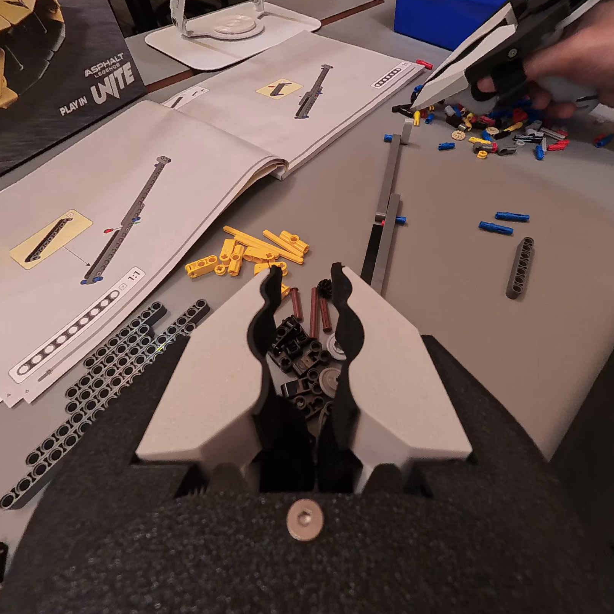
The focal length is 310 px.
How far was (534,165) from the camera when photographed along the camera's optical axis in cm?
27.9

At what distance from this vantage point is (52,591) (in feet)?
0.149

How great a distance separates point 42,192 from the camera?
270 millimetres

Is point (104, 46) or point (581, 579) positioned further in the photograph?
point (104, 46)

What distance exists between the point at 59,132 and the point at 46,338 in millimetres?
236

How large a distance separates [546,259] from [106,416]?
27.4cm

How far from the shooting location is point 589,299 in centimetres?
20.4

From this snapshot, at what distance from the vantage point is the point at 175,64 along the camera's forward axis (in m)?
0.405

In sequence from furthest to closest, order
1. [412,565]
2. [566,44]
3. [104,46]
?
[104,46], [566,44], [412,565]

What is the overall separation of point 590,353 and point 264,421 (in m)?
0.212

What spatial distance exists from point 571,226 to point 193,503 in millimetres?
309

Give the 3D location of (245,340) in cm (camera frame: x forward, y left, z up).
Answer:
(9.3, 1.8, -1.0)

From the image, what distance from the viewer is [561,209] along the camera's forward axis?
249mm

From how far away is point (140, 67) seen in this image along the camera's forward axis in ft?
1.319

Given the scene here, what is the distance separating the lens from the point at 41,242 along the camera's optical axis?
0.240 meters

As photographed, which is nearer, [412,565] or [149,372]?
[412,565]

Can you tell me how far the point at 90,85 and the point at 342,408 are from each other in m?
0.395

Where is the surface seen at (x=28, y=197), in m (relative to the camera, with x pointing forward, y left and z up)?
(0.267, 0.239, 0.094)

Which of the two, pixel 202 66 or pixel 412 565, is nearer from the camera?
pixel 412 565

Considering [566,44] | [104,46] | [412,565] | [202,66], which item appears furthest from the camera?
[202,66]

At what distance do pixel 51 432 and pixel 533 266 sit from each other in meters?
0.321

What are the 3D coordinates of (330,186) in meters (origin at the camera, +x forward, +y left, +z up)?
(0.270, -0.021, 0.106)

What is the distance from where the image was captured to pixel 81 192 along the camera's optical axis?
10.53 inches
